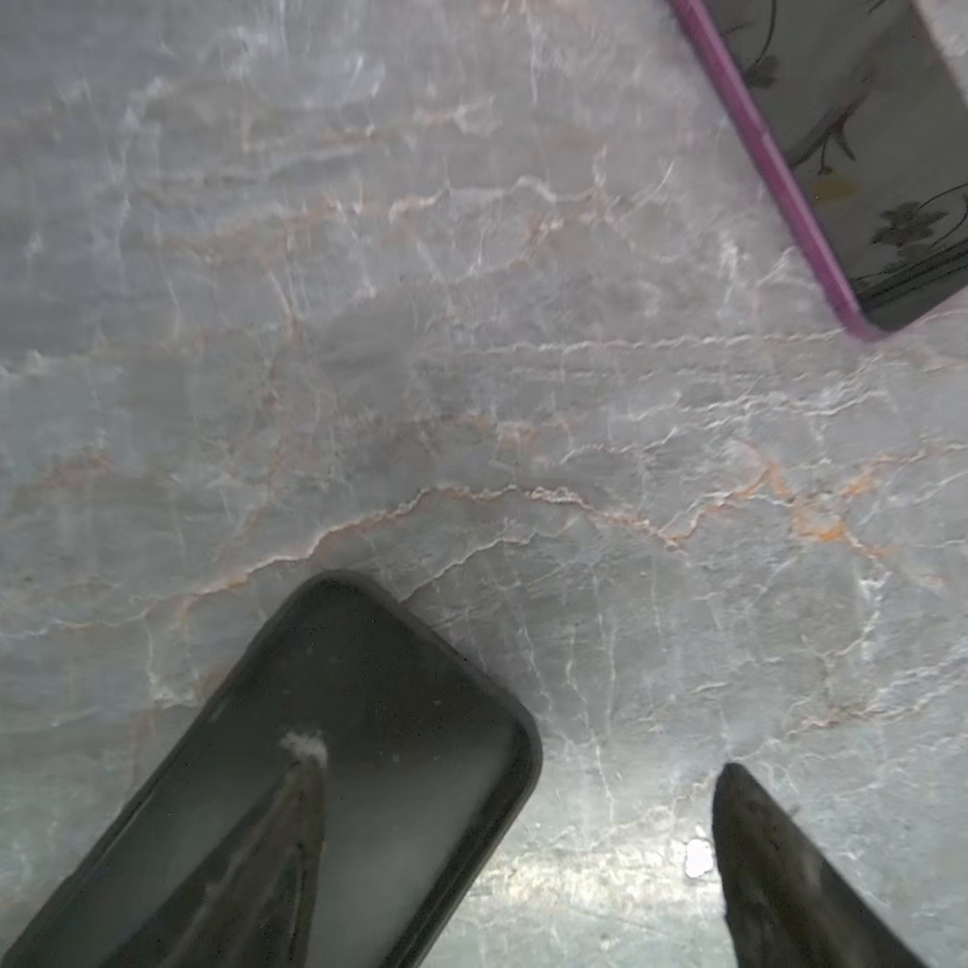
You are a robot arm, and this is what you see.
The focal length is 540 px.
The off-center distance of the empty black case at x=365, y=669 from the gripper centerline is 0.038 meters left.
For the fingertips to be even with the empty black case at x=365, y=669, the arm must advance 0.040 meters.
